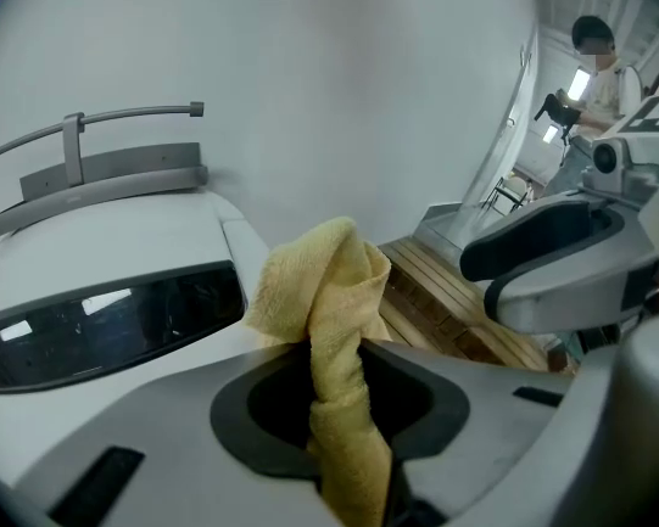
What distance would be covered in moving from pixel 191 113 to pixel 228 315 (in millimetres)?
208

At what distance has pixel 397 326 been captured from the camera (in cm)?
70.5

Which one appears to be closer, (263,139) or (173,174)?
(173,174)

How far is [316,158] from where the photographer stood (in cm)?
35.0

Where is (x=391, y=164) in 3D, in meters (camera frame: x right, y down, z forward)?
(0.190, -0.303, 0.501)

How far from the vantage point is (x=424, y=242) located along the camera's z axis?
3.156ft

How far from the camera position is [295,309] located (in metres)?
0.080

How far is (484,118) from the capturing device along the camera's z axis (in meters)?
0.675

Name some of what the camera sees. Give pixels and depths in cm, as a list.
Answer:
- cloth (328,293): 8.7 cm

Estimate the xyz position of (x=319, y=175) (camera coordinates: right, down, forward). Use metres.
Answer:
(-0.023, -0.196, 0.384)

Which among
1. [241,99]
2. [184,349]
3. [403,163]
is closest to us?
[184,349]

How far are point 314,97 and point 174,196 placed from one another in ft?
0.928

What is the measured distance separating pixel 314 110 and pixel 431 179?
682mm

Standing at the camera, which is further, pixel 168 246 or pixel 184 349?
pixel 168 246

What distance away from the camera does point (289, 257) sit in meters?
0.070

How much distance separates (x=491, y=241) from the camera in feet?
0.281

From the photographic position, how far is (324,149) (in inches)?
13.55

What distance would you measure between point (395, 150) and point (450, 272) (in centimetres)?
66.5
